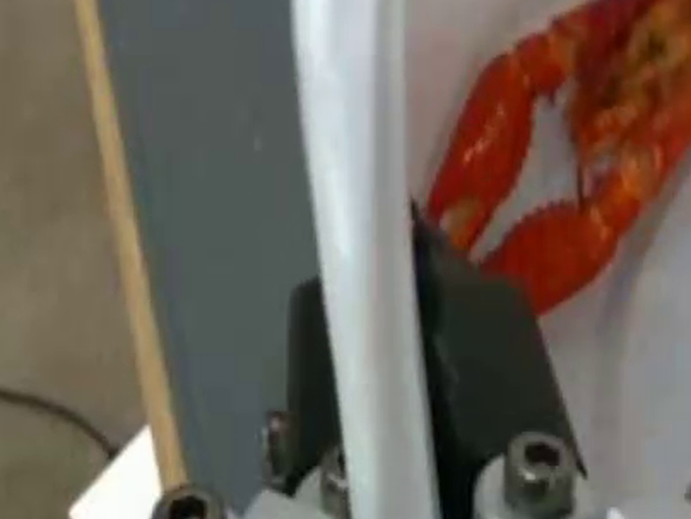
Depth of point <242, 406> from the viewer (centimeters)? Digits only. 16.9
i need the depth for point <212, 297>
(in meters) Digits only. 0.175
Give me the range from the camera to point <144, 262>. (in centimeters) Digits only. 17.8
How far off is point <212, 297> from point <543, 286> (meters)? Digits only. 0.068
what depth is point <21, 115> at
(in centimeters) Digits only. 102.1
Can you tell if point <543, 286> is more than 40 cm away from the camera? No.
